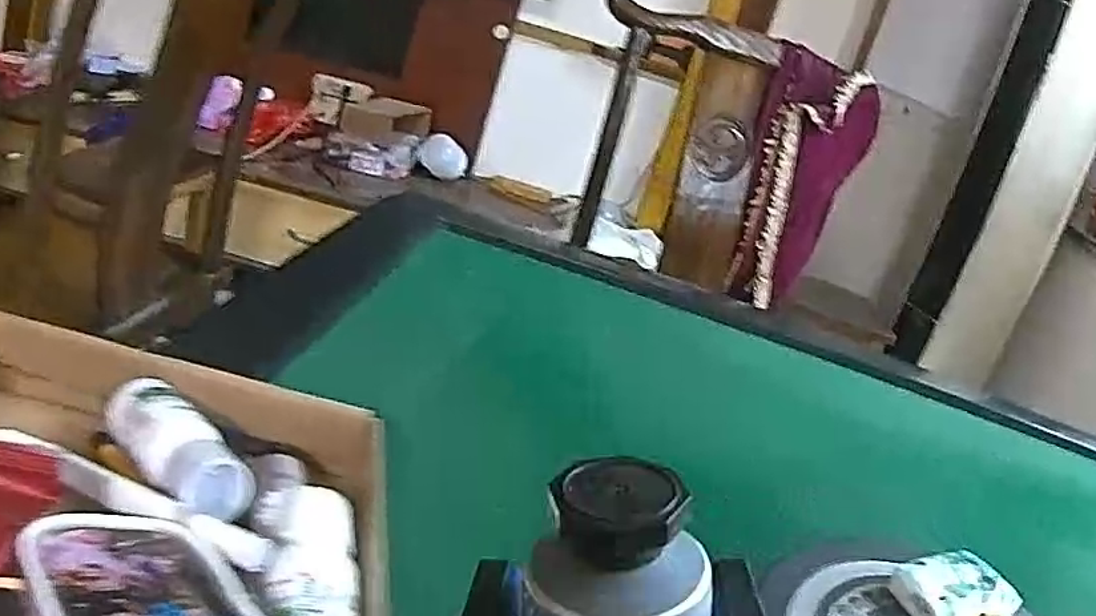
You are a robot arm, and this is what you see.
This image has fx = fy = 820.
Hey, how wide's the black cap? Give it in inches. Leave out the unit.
0.7
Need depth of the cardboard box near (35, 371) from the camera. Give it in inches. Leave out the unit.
12.2
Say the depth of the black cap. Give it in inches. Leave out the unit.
4.0
